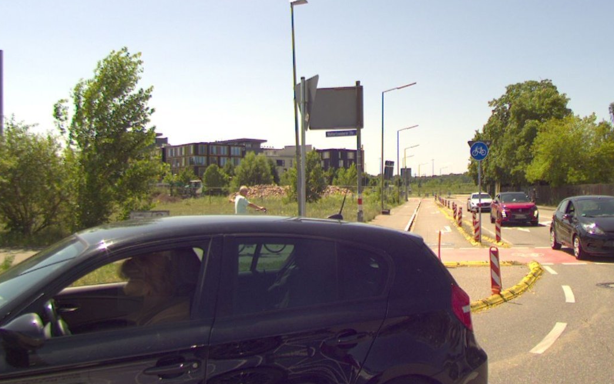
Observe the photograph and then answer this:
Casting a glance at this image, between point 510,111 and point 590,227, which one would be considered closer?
point 590,227

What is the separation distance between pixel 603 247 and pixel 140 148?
541 inches

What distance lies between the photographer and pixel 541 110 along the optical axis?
2410 inches

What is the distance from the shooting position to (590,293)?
8710 millimetres

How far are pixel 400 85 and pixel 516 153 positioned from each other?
105 feet

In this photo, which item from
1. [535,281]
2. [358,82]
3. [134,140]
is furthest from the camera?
[134,140]

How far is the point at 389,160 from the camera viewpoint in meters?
39.0

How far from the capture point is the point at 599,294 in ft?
28.5

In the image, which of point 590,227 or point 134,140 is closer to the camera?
point 590,227

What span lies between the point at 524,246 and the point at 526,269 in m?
5.09

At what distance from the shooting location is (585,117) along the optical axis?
57.0 meters

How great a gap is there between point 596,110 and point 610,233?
162ft

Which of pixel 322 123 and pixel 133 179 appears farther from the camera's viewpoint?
pixel 133 179

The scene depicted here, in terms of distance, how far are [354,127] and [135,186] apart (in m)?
7.67

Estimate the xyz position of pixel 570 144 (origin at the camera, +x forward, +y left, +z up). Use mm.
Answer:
(53987, -24745, 4278)

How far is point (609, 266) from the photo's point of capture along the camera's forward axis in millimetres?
11792

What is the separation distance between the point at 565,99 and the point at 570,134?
492 inches

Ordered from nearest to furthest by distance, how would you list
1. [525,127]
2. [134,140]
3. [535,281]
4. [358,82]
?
1. [535,281]
2. [358,82]
3. [134,140]
4. [525,127]

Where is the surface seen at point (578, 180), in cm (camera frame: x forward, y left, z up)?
(5217, -2468, 102)

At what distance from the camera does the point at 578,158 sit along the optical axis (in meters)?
52.4

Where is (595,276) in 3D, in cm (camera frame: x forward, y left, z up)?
(1053, -529, -148)

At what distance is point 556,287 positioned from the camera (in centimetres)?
941

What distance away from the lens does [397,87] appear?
40.5 meters
